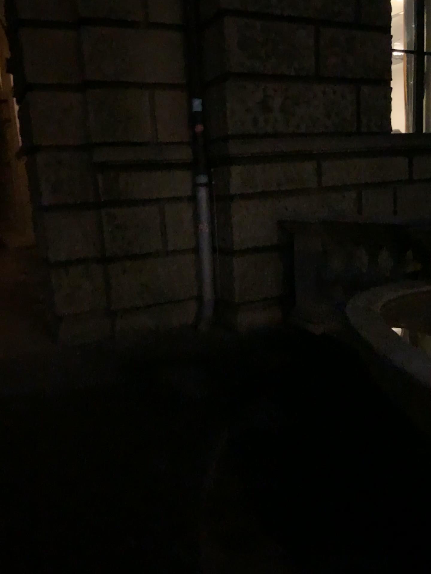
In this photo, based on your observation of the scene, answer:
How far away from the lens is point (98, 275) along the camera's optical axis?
14.8ft

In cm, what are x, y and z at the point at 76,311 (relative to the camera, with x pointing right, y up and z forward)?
(-131, -29, 453)

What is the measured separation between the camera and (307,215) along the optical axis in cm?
469

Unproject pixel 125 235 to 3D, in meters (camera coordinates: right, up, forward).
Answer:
(-0.83, 0.43, 4.51)

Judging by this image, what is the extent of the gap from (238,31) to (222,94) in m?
0.55

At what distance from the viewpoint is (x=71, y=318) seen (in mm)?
4543

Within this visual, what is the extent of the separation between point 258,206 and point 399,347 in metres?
2.91

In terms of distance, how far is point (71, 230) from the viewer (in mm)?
4367

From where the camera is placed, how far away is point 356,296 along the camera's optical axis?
8.12ft

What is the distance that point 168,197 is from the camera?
458 centimetres

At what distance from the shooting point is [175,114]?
4.46 metres

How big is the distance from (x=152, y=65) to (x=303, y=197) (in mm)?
1844

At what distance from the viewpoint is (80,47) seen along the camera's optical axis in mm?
4109

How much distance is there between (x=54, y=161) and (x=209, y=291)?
1885 mm

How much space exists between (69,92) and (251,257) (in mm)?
2174

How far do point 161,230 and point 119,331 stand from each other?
3.46 feet

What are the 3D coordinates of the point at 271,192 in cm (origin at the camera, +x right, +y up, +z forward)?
(54, 83, 453)

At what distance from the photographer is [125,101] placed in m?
4.29
